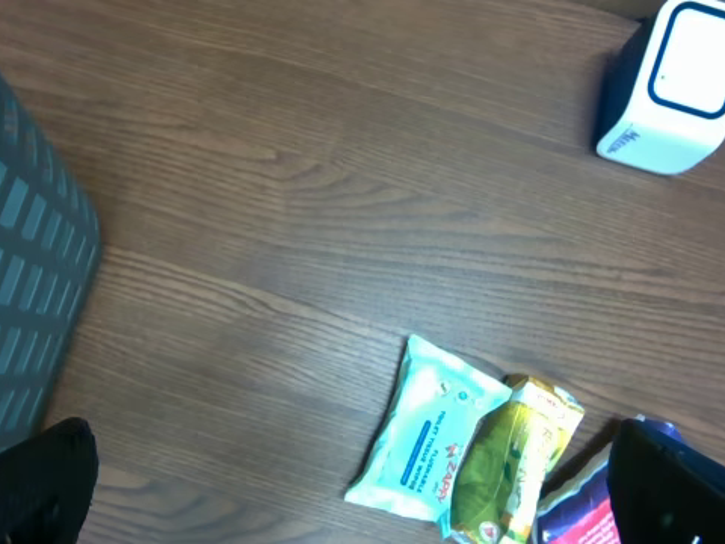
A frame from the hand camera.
Say the depth of point (212,263). (in cm) Reply in plain English.
I'd say 40.2 cm.
What is the true 3D distance from point (192,257) to point (598,192) (cm)? Reply in plain English.
They're about 37.1 cm apart.
What's the z-distance of point (697,40) from the camera (cm)? Reply in plain English.
Looks like 41.2 cm.
Could you figure out which of point (192,257) and point (716,212) is farther away? Reply in plain English.
Point (716,212) is deeper.
Tell me the distance from the camera to point (623,290). (in cm) Reply in plain English.
It's about 44.5 cm away.
is point (598,192) further away than 110 cm from cam
no
Less than 20 cm from the camera: is that where point (588,452) is?
no
Checking: how far is point (623,290) from point (716,212) (cm)? Reply in plain English.
Approximately 13.1 cm.
